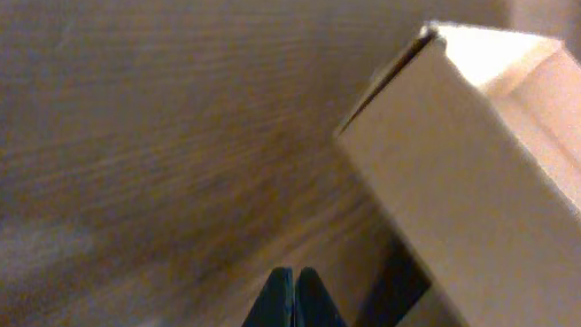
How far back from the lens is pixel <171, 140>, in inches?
I'd say 3.6 inches.
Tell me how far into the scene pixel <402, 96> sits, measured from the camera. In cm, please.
Somewhere near 8.8 centimetres.
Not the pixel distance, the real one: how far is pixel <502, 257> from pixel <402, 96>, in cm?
roughly 4.2 centimetres
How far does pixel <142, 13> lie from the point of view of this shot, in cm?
8.4 centimetres or so.
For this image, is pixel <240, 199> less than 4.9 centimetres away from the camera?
No
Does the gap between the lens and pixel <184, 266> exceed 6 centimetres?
Yes
